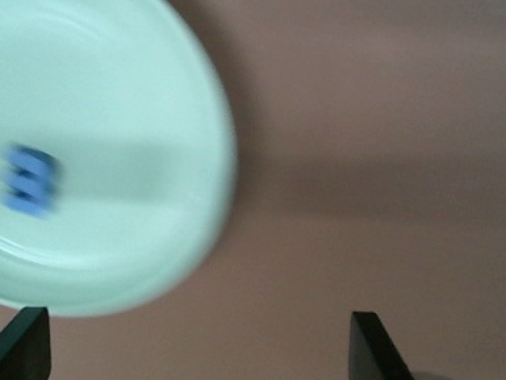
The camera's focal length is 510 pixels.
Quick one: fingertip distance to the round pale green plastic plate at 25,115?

0.155 m, roughly.

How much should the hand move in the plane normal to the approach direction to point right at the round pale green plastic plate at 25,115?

It's 0.095 m left and 0.068 m up in the gripper's frame.

